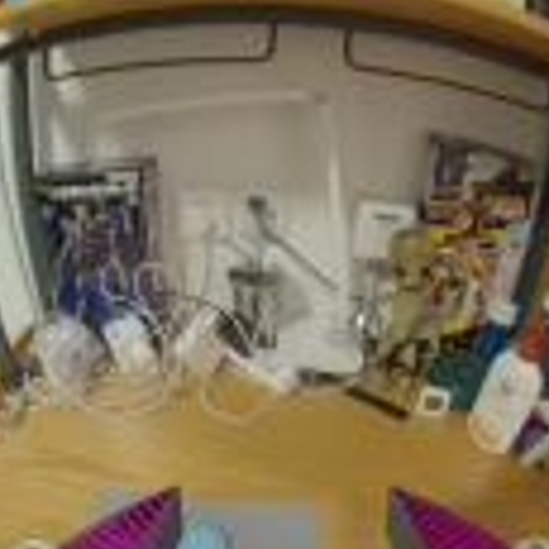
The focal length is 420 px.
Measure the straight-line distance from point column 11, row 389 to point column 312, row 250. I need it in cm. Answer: 54.4
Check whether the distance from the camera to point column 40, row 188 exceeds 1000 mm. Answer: no
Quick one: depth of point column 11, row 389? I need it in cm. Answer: 54.3
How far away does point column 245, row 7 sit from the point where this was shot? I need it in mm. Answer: 420
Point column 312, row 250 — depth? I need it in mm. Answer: 701
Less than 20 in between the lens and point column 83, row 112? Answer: no
